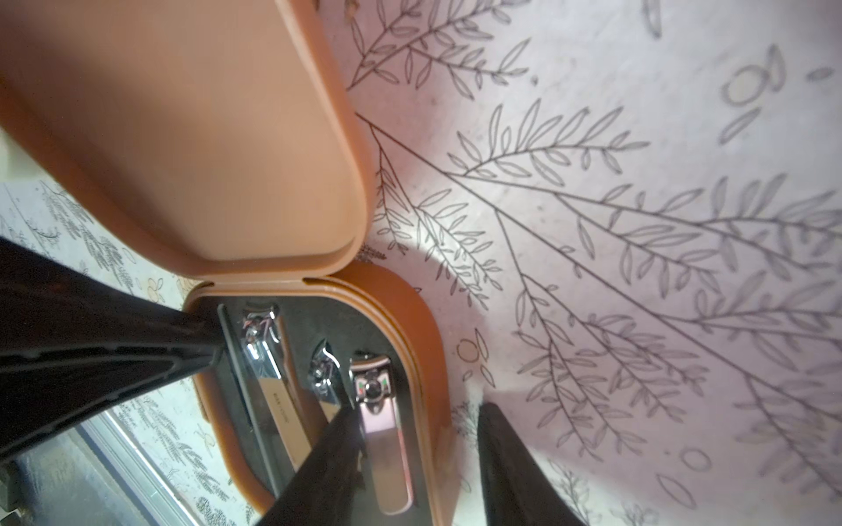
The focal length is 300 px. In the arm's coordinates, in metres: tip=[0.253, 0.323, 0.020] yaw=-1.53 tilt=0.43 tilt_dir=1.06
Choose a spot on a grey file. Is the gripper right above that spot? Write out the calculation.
Grey file: pixel (241, 369)
Going straight down, the gripper lands at: (418, 427)
Gap right in the picture ≈ -0.071 m
Gap up in the picture ≈ 0.005 m
Picture right, in the arm's axes = (cos(yaw), sin(yaw)) = (cos(-1.53), sin(-1.53)) = (0.041, -0.999)
Picture up, in the arm's axes = (-sin(yaw), cos(yaw)) = (0.999, 0.041)
Move = gap right × picture right + gap up × picture up = -0.071 × (0.041, -0.999) + 0.005 × (0.999, 0.041) = (0.002, 0.071) m
Goal = tip + move = (0.253, 0.323) + (0.002, 0.071) = (0.255, 0.394) m
Length of the move = √(0.002² + 0.071²) = 0.071 m
Lined up (within 0.02 m)? 0.071 ≥ 0.02, so no
